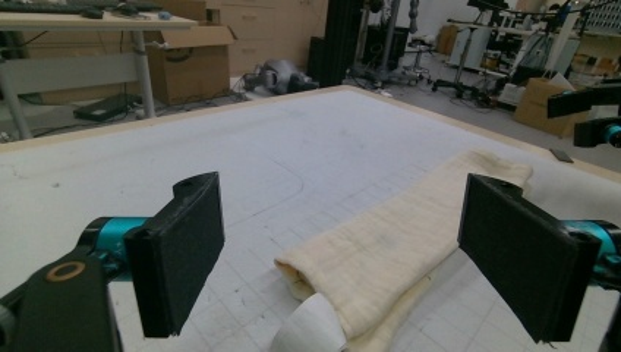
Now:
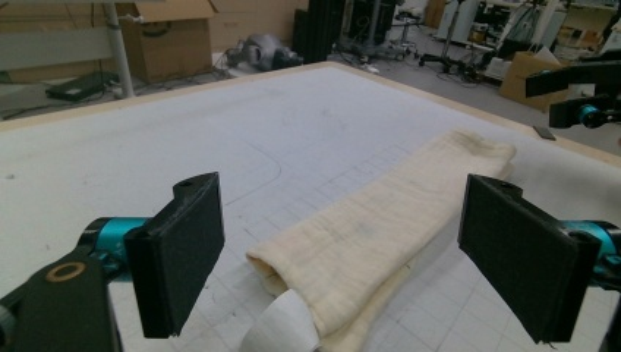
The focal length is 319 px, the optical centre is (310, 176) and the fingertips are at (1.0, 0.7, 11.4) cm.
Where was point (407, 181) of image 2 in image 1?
[426, 197]
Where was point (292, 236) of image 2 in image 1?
[317, 245]
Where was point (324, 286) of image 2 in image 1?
[349, 292]
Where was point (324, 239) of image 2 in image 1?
[348, 249]
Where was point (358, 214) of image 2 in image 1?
[379, 227]
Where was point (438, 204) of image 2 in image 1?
[457, 219]
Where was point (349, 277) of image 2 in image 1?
[372, 285]
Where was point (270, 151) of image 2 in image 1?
[292, 167]
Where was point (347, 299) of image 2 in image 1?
[372, 305]
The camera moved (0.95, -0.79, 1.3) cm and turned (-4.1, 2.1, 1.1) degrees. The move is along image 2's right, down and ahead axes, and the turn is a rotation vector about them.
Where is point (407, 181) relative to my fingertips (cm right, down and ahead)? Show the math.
Match in image 1: (426, 197)
Lens distortion: small
With the camera's turn undone = (426, 197) rotated by (4.1, -2.1, -1.1) degrees = (413, 172)
Parallax in y = 172 - 181 = -9 px, too small to triangulate
Depth by eye ≈ 27.9 cm
Right of the camera = (x - centre x) * depth / focal length = (407 - 310) * 27.9 / 319 = 8.5 cm
Down from the camera = (y - centre y) * depth / focal length = (181 - 176) * 27.9 / 319 = 0.4 cm
Offset = (right, down, depth) - fingertips = (8.5, 0.4, 27.9) - (1.0, 0.7, 11.4) = (7.5, -0.3, 16.5) cm
Would the fingertips close on that exact spot? no
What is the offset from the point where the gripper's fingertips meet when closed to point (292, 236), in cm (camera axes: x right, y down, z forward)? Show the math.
Match in image 1: (317, 245)
Lens distortion: small
With the camera's turn undone = (317, 245) rotated by (4.1, -2.1, -1.1) degrees = (306, 221)
Parallax in y = 221 - 236 = -15 px
Pixels from centre = 221 - 176 = 45 px
Depth = (focal length * move down - pixels from centre * move ahead) / parallax = (319 * (-0.79) - 45 * 1.3) / (-15) = (-252.01 - 58.5) / (-15) = -310.51 / (-15) = 20.7 cm
Right of the camera = (x - centre x) * depth / focal length = (292 - 310) * 20.7 / 319 = -1.2 cm
Down from the camera = (y - centre y) * depth / focal length = (236 - 176) * 20.7 / 319 = 3.9 cm
Offset = (right, down, depth) - fingertips = (-1.2, 3.9, 20.7) - (1.0, 0.7, 11.4) = (-2.2, 3.2, 9.3) cm
Would the fingertips close on that exact spot? no
